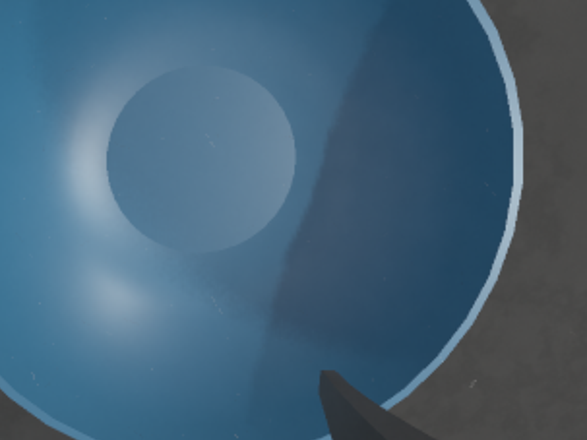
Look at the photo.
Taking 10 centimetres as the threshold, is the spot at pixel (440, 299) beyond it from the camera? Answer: yep
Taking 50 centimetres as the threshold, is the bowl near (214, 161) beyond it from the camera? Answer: nope
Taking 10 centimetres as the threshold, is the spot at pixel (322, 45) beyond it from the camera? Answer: yep
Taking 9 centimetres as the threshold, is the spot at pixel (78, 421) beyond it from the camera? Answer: yep
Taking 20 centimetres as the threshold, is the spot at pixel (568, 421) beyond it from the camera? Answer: yep
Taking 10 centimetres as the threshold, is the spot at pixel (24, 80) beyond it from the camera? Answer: yep
